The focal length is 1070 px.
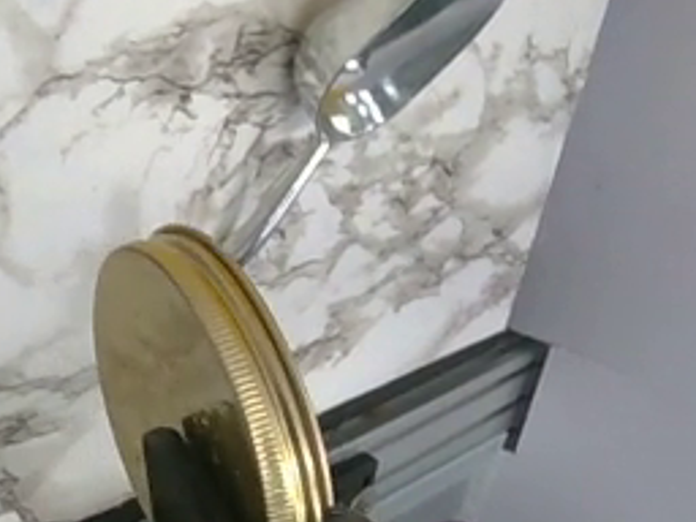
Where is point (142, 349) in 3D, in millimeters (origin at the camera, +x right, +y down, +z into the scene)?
(-42, 18, 214)

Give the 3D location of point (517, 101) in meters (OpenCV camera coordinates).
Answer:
(0.093, -0.088, 0.641)

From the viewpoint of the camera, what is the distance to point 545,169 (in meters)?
0.713

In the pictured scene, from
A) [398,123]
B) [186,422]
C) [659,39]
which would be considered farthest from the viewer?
[659,39]

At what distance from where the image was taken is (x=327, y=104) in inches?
17.02

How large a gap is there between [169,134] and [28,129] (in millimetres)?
71

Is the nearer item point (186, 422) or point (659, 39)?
point (186, 422)

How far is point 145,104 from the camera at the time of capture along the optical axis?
0.394 metres

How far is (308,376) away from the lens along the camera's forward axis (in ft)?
1.862

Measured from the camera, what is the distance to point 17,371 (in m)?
0.388

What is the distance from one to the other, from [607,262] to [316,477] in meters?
0.613

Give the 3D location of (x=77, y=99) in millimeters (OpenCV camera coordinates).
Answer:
(-93, -56, 366)

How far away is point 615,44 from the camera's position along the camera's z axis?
0.738 metres

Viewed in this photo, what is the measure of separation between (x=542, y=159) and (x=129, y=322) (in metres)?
0.517

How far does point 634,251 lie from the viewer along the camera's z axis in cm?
75.7

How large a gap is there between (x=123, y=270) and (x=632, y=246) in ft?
1.953

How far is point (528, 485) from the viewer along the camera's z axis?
2.755 feet

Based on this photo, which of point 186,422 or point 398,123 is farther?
point 398,123

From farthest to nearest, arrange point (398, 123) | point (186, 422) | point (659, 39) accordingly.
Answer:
point (659, 39) → point (398, 123) → point (186, 422)

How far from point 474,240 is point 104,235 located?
31.4 cm

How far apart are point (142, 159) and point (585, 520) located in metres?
0.539

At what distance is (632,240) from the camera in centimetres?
75.7
